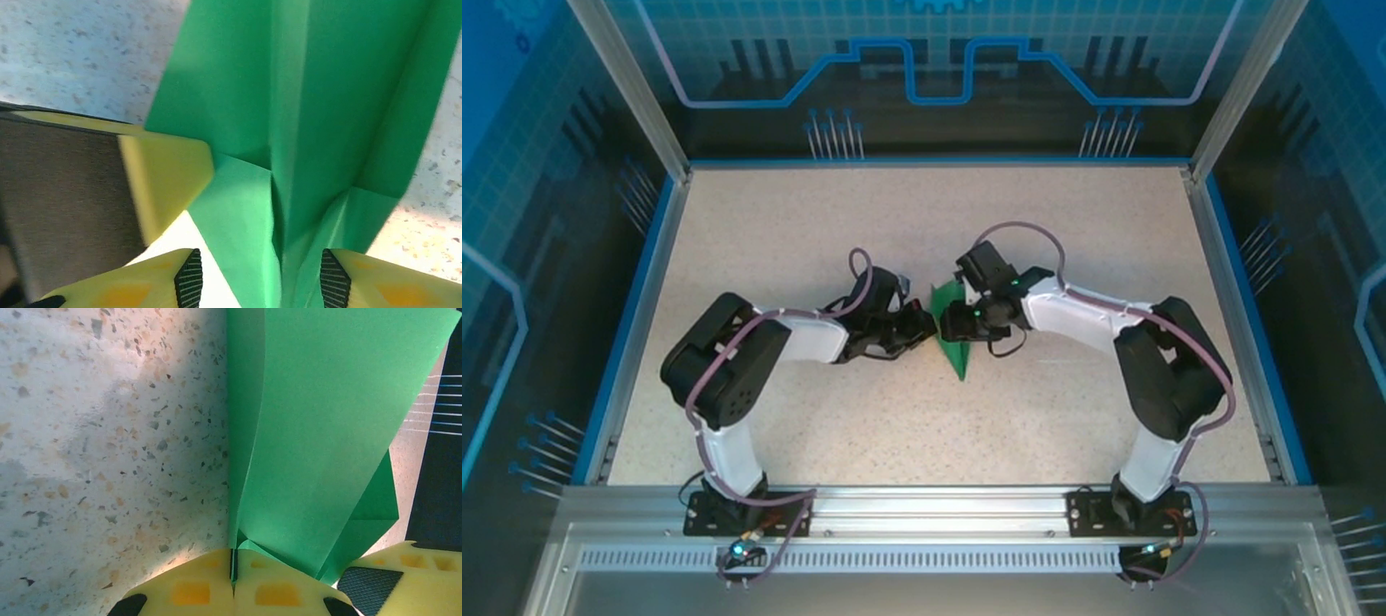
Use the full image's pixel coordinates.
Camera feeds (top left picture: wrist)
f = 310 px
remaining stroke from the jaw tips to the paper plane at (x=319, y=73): 4.4 cm
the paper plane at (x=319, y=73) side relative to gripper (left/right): right
